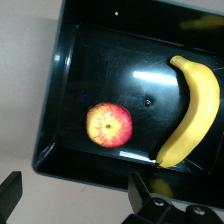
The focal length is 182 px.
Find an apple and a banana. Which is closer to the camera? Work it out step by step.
Apple: pixel (108, 124), depth ~ 25.8 cm
Banana: pixel (195, 117), depth ~ 28.7 cm
Comparison: 25.8 < 28.7
Answer: apple
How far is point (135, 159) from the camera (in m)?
0.33
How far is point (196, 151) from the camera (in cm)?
33.0
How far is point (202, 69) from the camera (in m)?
0.28
